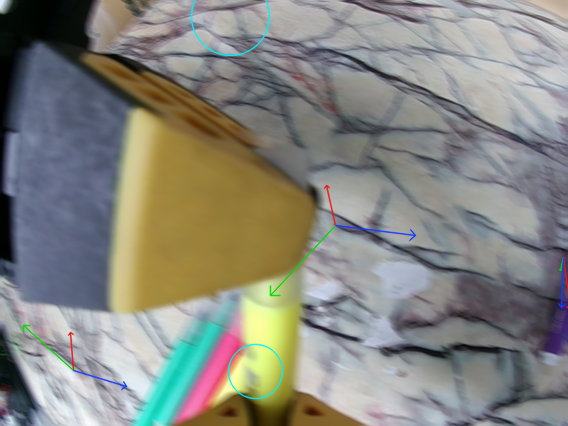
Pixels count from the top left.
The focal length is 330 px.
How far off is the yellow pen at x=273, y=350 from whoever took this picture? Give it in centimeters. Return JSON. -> {"estimate_cm": 7.7}
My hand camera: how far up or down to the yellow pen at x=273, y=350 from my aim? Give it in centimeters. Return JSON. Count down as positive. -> {"down_cm": -2.1}
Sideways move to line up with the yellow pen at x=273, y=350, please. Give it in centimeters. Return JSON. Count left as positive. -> {"left_cm": 0.2}
